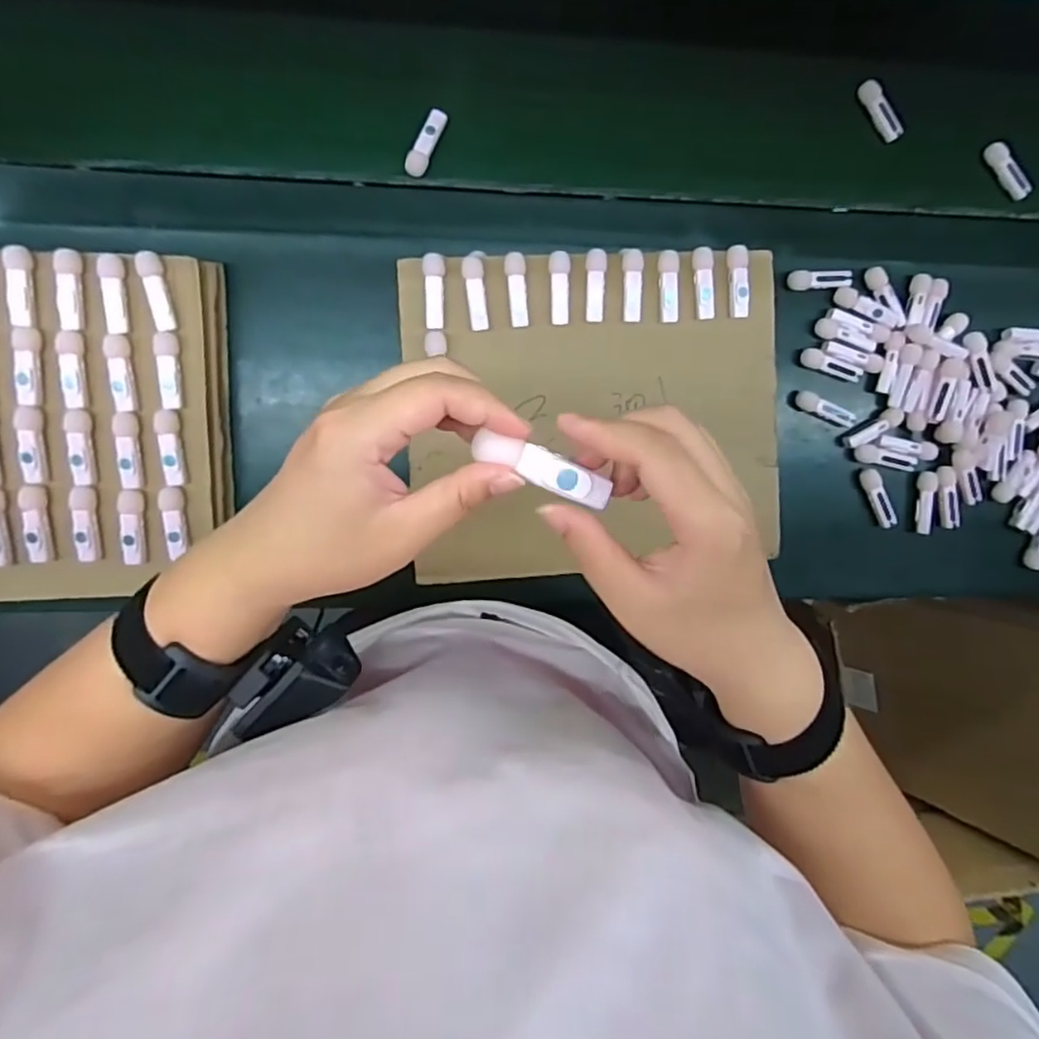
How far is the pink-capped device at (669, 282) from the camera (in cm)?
58.9
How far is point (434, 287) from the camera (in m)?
0.564
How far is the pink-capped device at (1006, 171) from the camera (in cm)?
68.7
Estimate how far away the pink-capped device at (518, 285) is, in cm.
57.5
